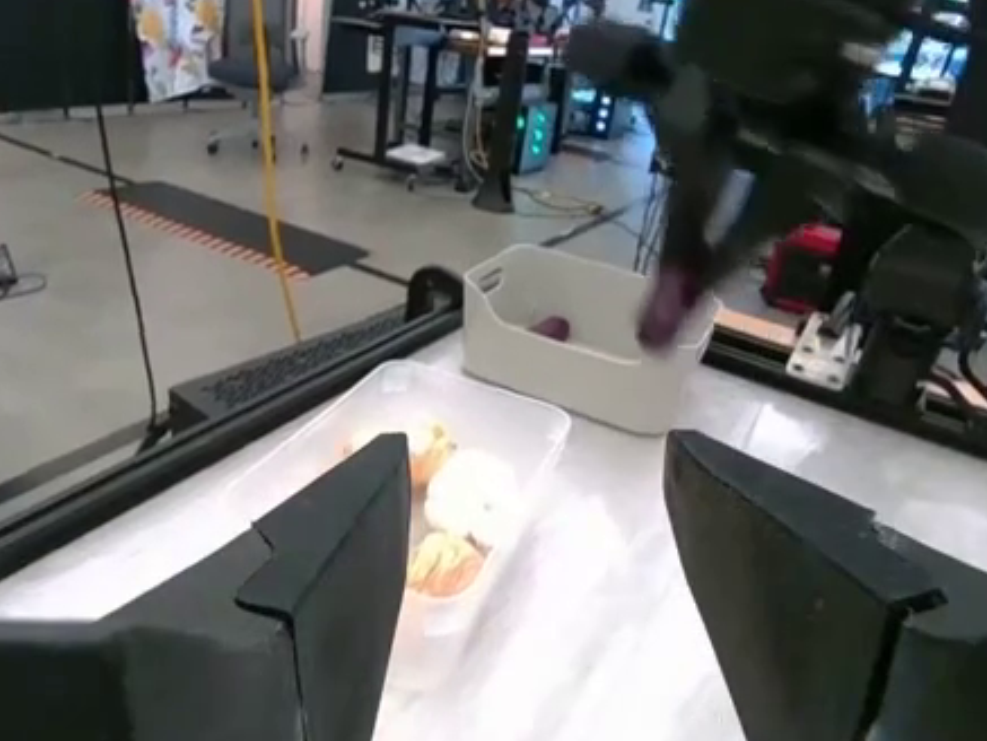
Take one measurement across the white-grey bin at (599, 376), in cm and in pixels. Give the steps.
Actual span ≈ 18.2 cm
Edge pixels: (465, 300), (691, 370)
Span in pixels = √((691 - 465)² + (370 - 300)²) = 237 px
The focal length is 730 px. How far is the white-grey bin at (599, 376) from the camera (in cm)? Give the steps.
Depth = focal length × actual span / span in pixels = 730 × 18.2 / 237 = 56.1 cm
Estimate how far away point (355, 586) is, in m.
0.076
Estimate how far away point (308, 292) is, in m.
2.859
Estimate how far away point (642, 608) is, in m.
0.397
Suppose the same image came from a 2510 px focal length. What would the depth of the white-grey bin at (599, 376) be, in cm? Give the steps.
Depth = focal length × actual span / span in pixels = 2510 × 18.2 / 237 = 192.8 cm
